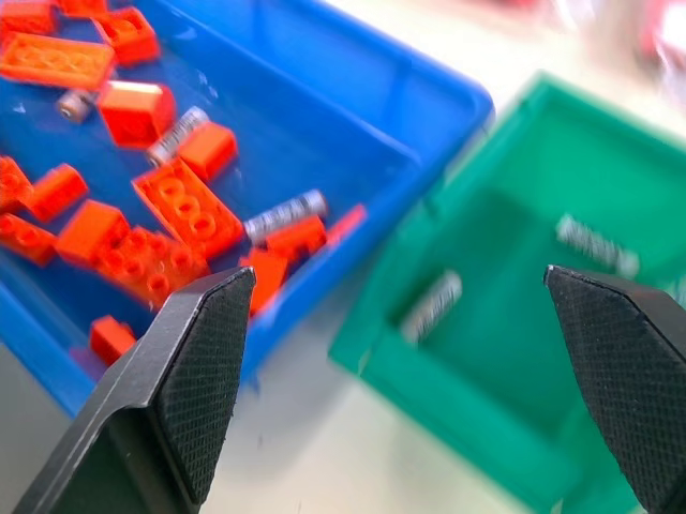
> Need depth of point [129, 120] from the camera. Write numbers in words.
twenty-three centimetres
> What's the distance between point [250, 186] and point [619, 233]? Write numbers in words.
twenty centimetres
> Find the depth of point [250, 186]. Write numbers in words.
twenty-four centimetres
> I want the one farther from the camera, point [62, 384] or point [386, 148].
point [386, 148]
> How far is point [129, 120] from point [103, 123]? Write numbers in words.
three centimetres
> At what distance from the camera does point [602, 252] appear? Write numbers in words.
twenty-three centimetres
